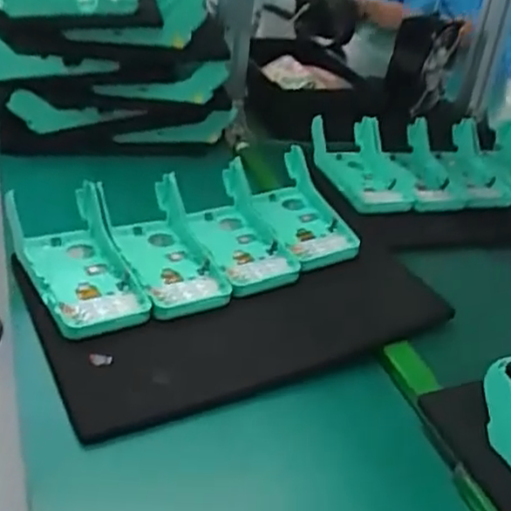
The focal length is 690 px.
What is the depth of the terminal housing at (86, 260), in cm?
61.5
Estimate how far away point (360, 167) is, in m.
0.837
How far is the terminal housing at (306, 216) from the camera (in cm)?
74.3
